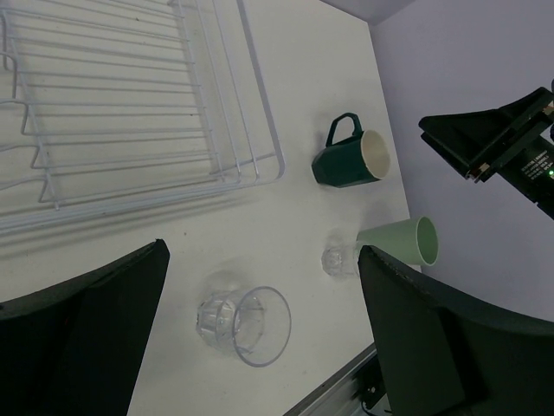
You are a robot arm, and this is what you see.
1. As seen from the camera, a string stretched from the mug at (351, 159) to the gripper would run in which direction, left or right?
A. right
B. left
B. left
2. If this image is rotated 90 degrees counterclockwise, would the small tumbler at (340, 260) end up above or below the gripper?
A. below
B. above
B. above
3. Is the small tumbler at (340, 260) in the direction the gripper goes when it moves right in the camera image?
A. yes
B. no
A. yes
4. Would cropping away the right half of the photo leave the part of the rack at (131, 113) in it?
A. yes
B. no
A. yes
